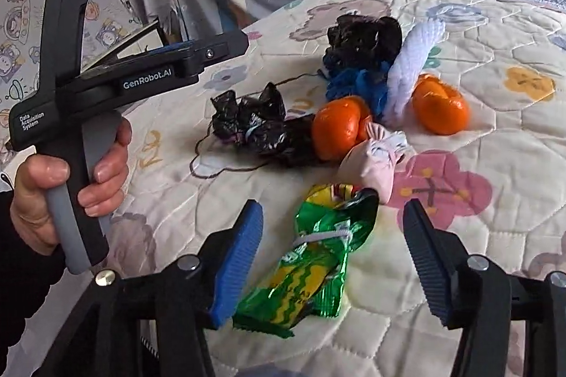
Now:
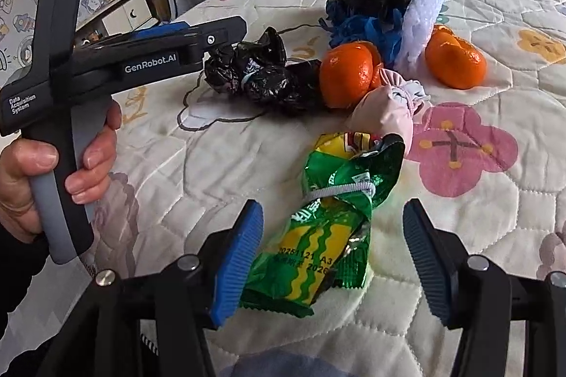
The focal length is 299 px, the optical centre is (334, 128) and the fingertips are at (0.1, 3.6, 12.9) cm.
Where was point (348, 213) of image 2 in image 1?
[326, 256]
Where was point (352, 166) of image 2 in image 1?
[335, 214]
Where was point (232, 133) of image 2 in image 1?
[238, 181]
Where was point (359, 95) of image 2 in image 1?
[346, 148]
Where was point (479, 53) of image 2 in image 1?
[462, 100]
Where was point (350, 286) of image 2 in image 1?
[327, 315]
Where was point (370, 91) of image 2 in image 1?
[357, 145]
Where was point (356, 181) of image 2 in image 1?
[337, 228]
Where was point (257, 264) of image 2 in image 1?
[251, 297]
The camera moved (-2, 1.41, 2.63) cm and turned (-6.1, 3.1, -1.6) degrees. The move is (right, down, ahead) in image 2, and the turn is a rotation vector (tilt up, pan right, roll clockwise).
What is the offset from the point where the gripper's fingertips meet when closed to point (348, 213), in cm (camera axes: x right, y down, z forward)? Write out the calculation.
Same point in image 1: (326, 256)
Lens distortion: small
With the camera's turn undone = (326, 256) rotated by (6.1, -3.1, 1.6) degrees = (307, 220)
Shift in x = 307 - 348 = -41 px
Pixels from centre = 307 - 334 = -27 px
Depth = (focal length * move right - pixels from centre * move ahead) / shift = (299 * (-2) - (-27) * 2.63) / (-41) = (-598 - (-71.01)) / (-41) = -526.99 / (-41) = 12.9 cm
Right of the camera = (x - centre x) * depth / focal length = (348 - 334) * 12.9 / 299 = 0.6 cm
Down from the camera = (y - centre y) * depth / focal length = (213 - 128) * 12.9 / 299 = 3.7 cm
From the fingertips = (right, down, depth) - fingertips = (0.6, 3.7, 12.9) - (0.1, 3.6, 12.9) = (0.5, 0.1, 0.0) cm
Between the fingers? yes
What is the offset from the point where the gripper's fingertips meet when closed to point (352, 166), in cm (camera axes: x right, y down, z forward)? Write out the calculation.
Same point in image 1: (335, 214)
Lens distortion: small
With the camera's turn undone = (335, 214) rotated by (6.1, -3.1, 1.6) degrees = (317, 180)
Shift in x = 317 - 352 = -35 px
Pixels from centre = 317 - 334 = -17 px
Depth = (focal length * move right - pixels from centre * move ahead) / shift = (299 * (-2) - (-17) * 2.63) / (-35) = (-598 - (-44.71)) / (-35) = -553.29 / (-35) = 15.8 cm
Right of the camera = (x - centre x) * depth / focal length = (352 - 334) * 15.8 / 299 = 1.0 cm
Down from the camera = (y - centre y) * depth / focal length = (166 - 128) * 15.8 / 299 = 2.0 cm
From the fingertips = (right, down, depth) - fingertips = (1.0, 2.0, 15.8) - (0.1, 3.6, 12.9) = (0.9, -1.6, 2.9) cm
Between the fingers? no
